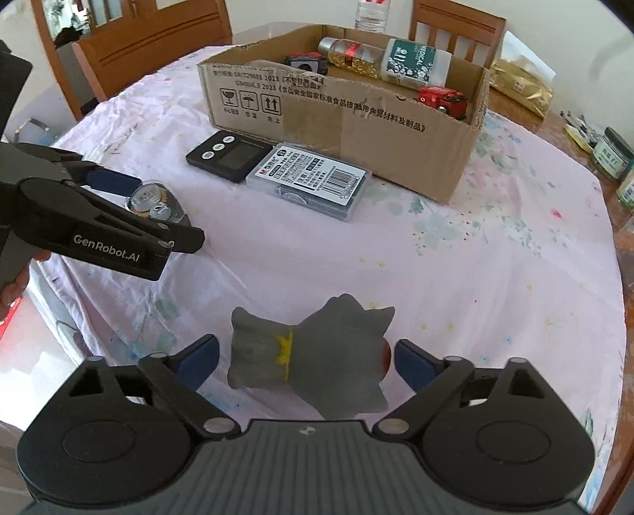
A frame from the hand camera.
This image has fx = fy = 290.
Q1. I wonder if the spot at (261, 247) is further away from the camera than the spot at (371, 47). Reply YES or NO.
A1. NO

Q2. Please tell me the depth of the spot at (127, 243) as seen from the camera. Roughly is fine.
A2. ~0.11 metres

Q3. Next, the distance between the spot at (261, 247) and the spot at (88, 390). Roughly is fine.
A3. ~0.15 metres

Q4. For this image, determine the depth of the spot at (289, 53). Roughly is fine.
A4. ~0.31 metres

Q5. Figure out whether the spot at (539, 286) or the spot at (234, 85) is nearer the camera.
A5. The spot at (539, 286)

